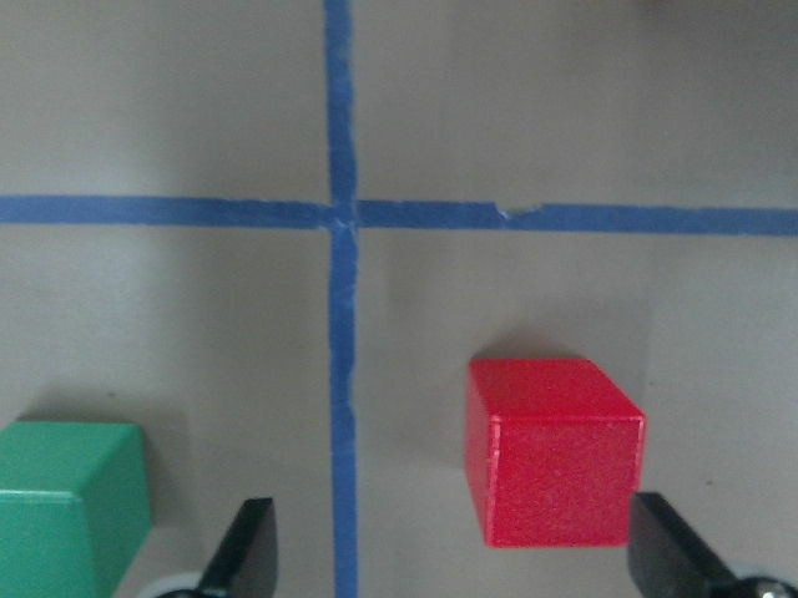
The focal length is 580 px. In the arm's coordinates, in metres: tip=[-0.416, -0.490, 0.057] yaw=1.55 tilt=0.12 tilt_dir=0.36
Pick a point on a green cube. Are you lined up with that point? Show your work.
Green cube: at (72, 480)
Spot straight below the gripper: (427, 410)
Error right in the image ≈ -0.116 m
Error up in the image ≈ -0.001 m
Image right, in the arm's axes = (cos(yaw), sin(yaw)) = (cos(1.55), sin(1.55)) = (0.021, 1.000)
Image up, in the arm's axes = (-sin(yaw), cos(yaw)) = (-1.000, 0.021)
Move = error right * image right + error up * image up = -0.116 * (0.021, 1.000) + (-0.001) * (-1.000, 0.021) = (-0.001, -0.116) m
New position = tip + move = (-0.416, -0.490) + (-0.001, -0.116) = (-0.417, -0.606) m
Distance to move = sqrt((-0.001)^2 + (-0.116)^2) = 0.116 m
Lined up (within 0.02 m)? 0.116 >= 0.02, so no
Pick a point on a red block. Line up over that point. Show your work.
Red block: at (555, 432)
Spot straight below the gripper: (427, 410)
Error right in the image ≈ 0.036 m
Error up in the image ≈ 0.012 m (measured in the arm's xy plane; from this camera angle, the point appears below the landing spot)
Image right, in the arm's axes = (cos(yaw), sin(yaw)) = (cos(1.55), sin(1.55)) = (0.021, 1.000)
Image up, in the arm's axes = (-sin(yaw), cos(yaw)) = (-1.000, 0.021)
Move = error right * image right + error up * image up = 0.036 * (0.021, 1.000) + 0.012 * (-1.000, 0.021) = (-0.011, 0.036) m
New position = tip + move = (-0.416, -0.490) + (-0.011, 0.036) = (-0.427, -0.454) m
Distance to move = sqrt((-0.011)^2 + 0.036^2) = 0.038 m
Lined up before moving (within 0.02 m)? 0.038 >= 0.02, so no
